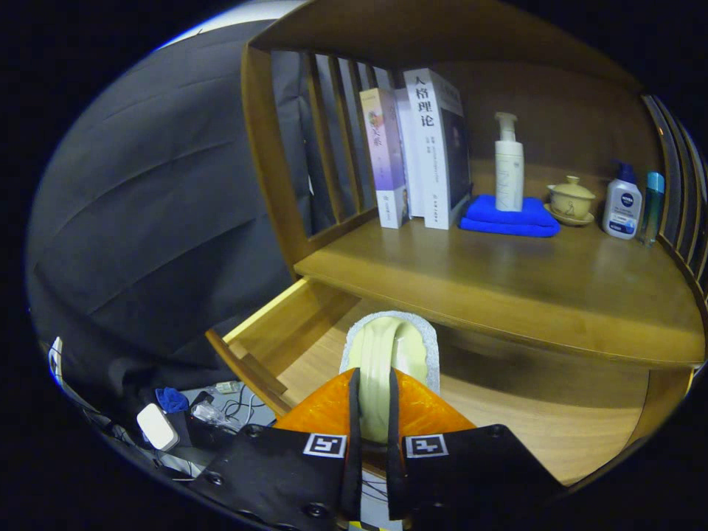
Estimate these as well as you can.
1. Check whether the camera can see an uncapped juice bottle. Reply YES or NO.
NO
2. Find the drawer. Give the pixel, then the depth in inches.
(315,324), 12 inches
